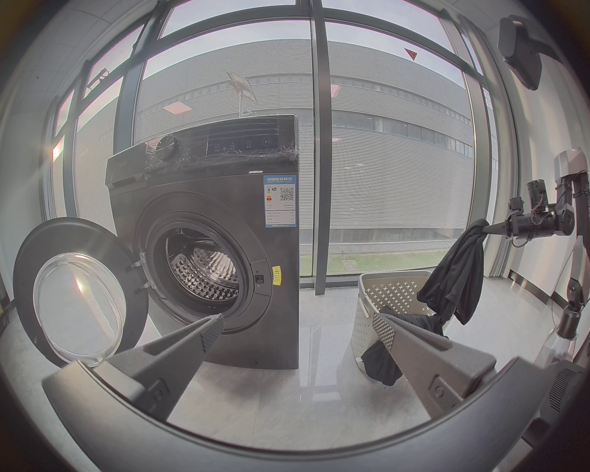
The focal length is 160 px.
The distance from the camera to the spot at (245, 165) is 12 inches.
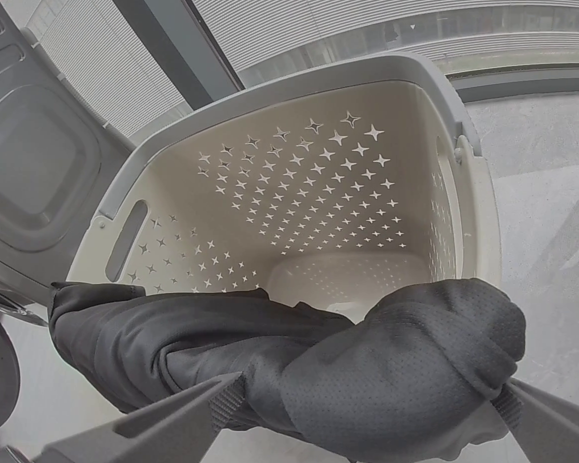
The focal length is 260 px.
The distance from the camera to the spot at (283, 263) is 21 inches.
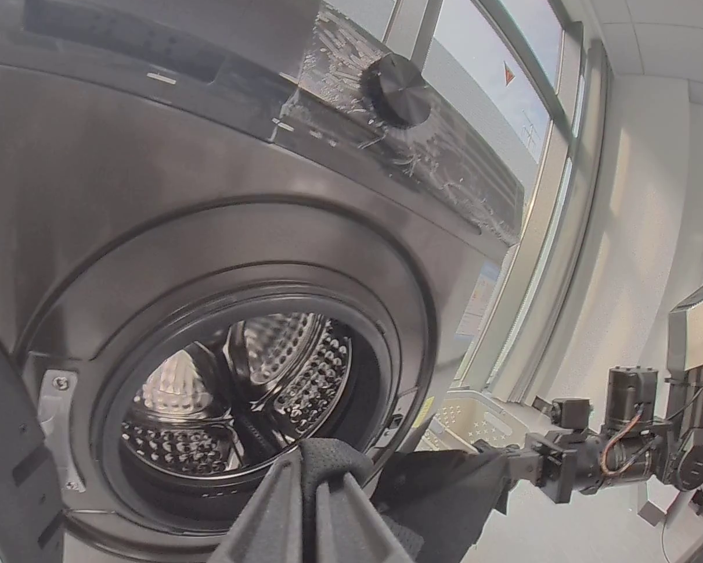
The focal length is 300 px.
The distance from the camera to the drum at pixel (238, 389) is 23 inches.
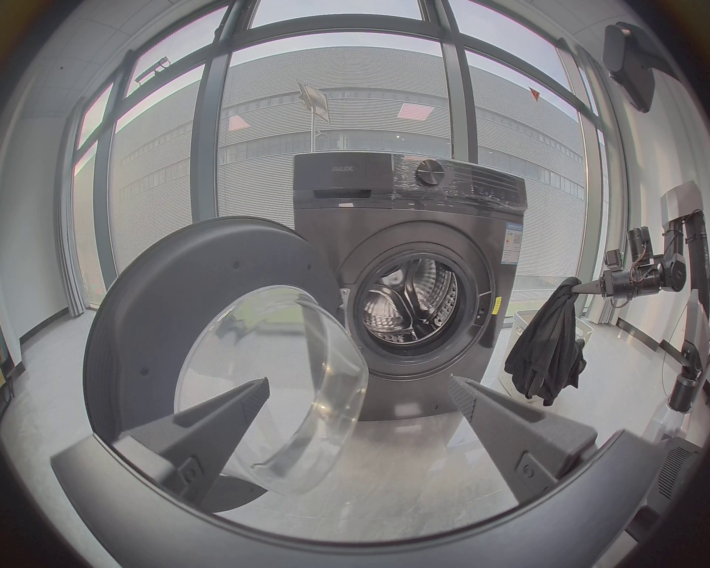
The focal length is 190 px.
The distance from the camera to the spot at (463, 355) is 21 inches.
